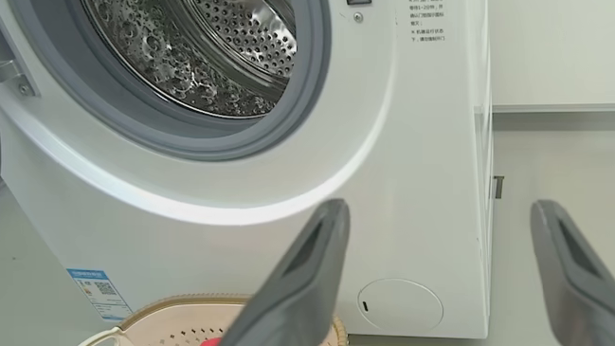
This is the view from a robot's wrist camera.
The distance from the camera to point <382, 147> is 45.7 centimeters.
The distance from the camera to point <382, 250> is 52.5 centimeters.
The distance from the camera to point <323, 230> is 9.9 centimeters.
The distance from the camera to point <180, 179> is 57.8 centimeters.
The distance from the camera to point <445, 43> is 38.7 centimeters.
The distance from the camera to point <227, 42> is 90.5 centimeters.
